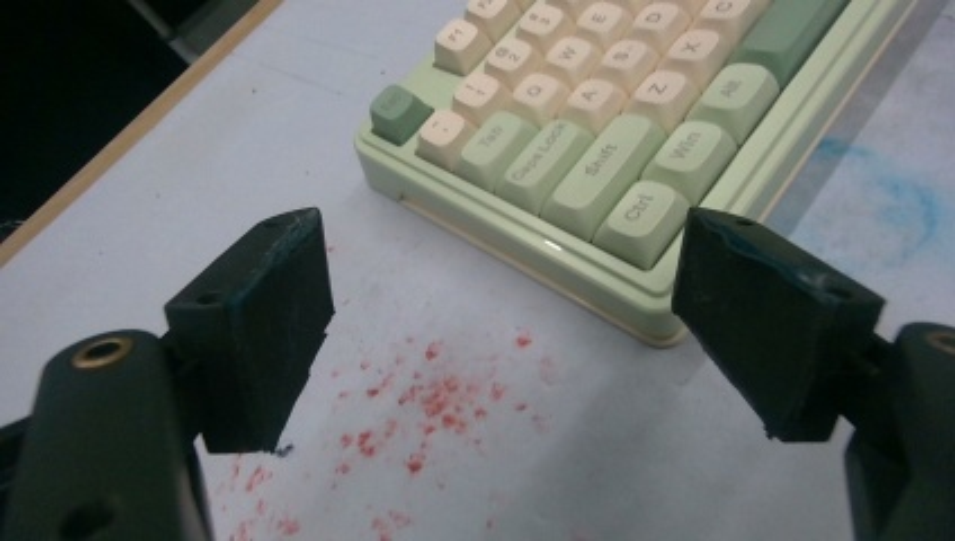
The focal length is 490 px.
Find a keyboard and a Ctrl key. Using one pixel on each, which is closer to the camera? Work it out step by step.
Keyboard: pixel (584, 118), depth ≈ 15.3 cm
Ctrl key: pixel (640, 226), depth ≈ 12.7 cm
Compare the depths: 12.7 < 15.3
Answer: Ctrl key
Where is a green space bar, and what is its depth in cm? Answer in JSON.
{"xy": [787, 32], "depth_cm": 14.2}
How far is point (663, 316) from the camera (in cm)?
12.6
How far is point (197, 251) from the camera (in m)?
0.247
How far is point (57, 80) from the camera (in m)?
1.305
